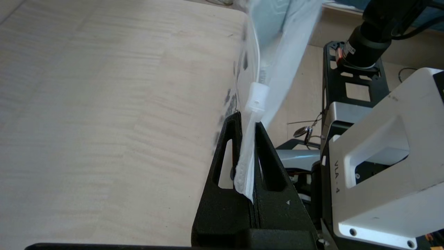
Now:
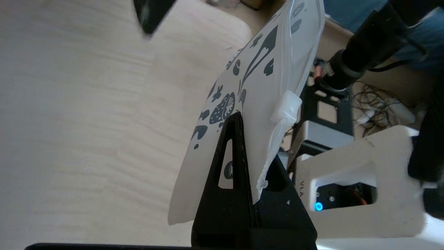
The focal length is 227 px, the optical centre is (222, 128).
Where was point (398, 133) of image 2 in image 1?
[420, 76]
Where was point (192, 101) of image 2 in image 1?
[198, 81]
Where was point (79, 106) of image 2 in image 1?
[103, 94]
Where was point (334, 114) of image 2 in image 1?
[367, 93]
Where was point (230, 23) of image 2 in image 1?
[230, 15]
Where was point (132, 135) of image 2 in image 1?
[146, 112]
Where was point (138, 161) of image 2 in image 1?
[151, 132]
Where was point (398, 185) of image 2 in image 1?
[428, 129]
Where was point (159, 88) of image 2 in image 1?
[167, 74]
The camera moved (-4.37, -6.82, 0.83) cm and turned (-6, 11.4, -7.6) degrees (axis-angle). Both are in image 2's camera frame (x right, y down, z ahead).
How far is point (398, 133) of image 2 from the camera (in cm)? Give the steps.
Same point in image 1: (420, 76)
Lens distortion: small
With the camera's turn undone = (420, 76) rotated by (6, -11.4, 7.6) degrees = (360, 80)
Shift in y = 80 − 133 = -53 px
Pixels from centre = 80 − 128 = -48 px
Depth = (focal length × move down − pixels from centre × move ahead) / shift = (227 × (-6.82) − (-48) × 0.83) / (-53) = (-1548.14 − (-39.84)) / (-53) = -1508.3 / (-53) = 28.5 cm
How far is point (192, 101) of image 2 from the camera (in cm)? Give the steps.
Same point in image 1: (198, 81)
Lens distortion: small
With the camera's turn undone = (198, 81) rotated by (6, -11.4, 7.6) degrees = (158, 47)
Shift in y = 47 − 101 = -54 px
Pixels from centre = 47 − 128 = -81 px
Depth = (focal length × move down − pixels from centre × move ahead) / shift = (227 × (-6.82) − (-81) × 0.83) / (-54) = (-1548.14 − (-67.23)) / (-54) = -1480.91 / (-54) = 27.4 cm
